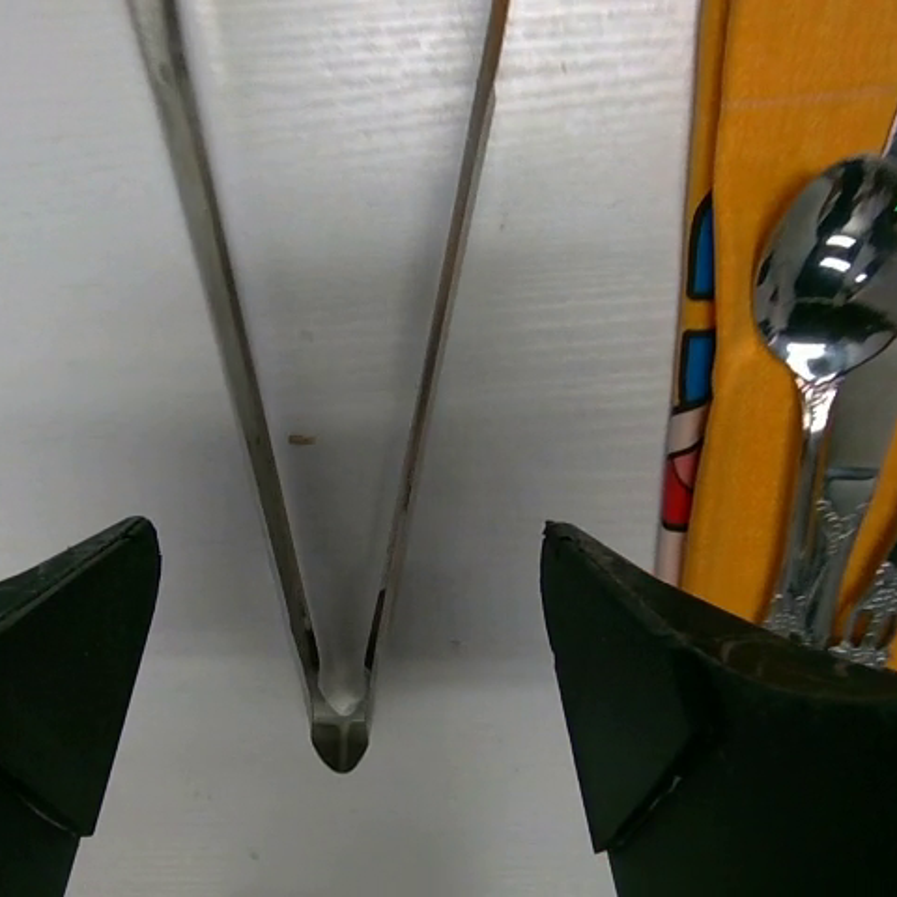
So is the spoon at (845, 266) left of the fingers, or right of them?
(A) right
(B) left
A
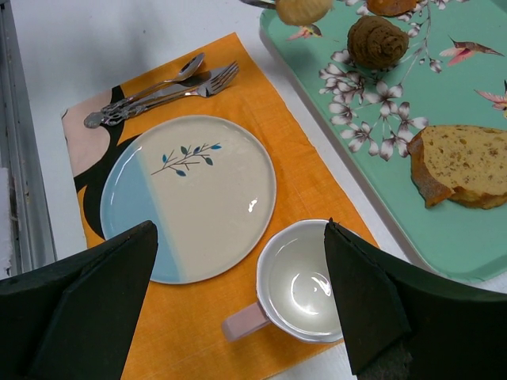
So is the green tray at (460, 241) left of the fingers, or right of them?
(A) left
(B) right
B
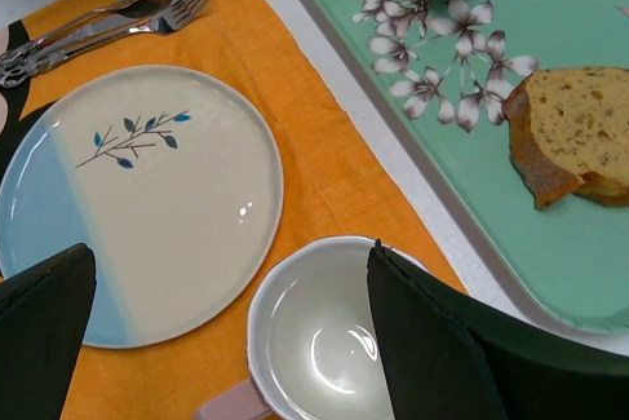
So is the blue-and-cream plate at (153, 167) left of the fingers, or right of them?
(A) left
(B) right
A
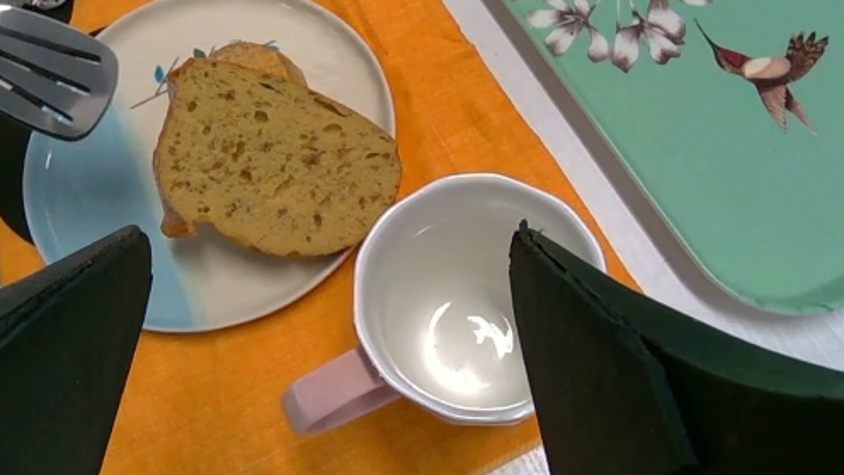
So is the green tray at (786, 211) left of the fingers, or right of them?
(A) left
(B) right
B
